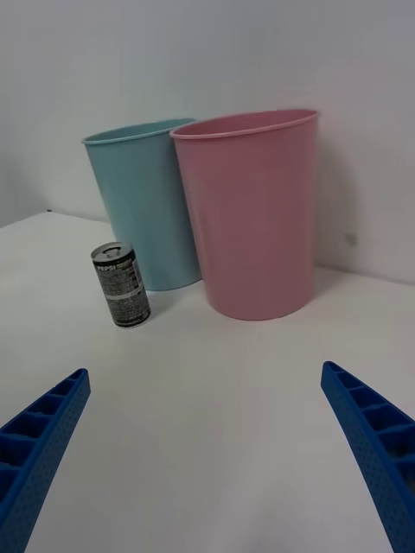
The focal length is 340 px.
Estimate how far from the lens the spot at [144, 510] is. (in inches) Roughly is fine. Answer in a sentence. The spot at [144, 510] sits 10 inches from the camera.
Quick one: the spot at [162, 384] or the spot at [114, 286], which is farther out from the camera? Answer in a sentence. Ranking the spot at [114, 286] and the spot at [162, 384] by depth, the farther comes out as the spot at [114, 286].
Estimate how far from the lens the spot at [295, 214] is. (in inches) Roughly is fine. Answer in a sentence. In this image, the depth of the spot at [295, 214] is roughly 14 inches.
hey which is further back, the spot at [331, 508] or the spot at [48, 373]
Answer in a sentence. Comparing the spot at [331, 508] with the spot at [48, 373], the object at greater depth is the spot at [48, 373].
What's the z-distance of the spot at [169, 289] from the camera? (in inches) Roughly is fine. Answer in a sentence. The distance between the lens and the spot at [169, 289] is 20 inches.
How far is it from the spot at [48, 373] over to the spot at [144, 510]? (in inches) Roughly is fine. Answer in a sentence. The segment joining the spot at [48, 373] and the spot at [144, 510] has a length of 8 inches.
